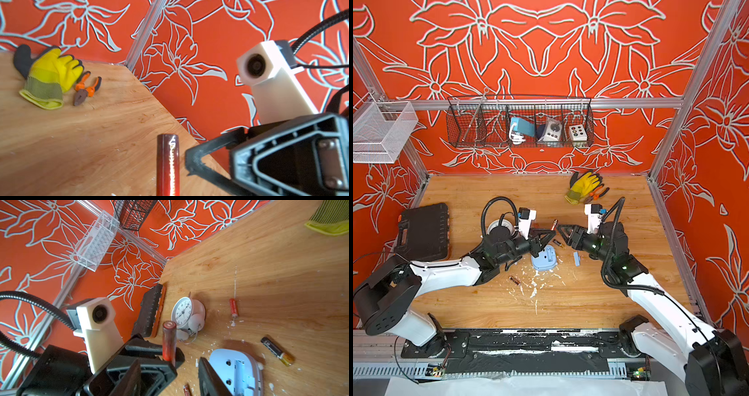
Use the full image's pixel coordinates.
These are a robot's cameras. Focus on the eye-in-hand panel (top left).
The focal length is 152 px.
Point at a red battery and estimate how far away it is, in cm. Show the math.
Position in the image: (167, 173)
Edges: (156, 182), (179, 182)
Size in pixels = 179 - 156 = 23 px
True size ≈ 1.3 cm
Depth = focal length × true size / size in pixels = 152 × 1.3 / 23 = 8.6 cm
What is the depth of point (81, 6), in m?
0.449
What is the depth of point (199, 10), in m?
0.586
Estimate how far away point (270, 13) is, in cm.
49.3
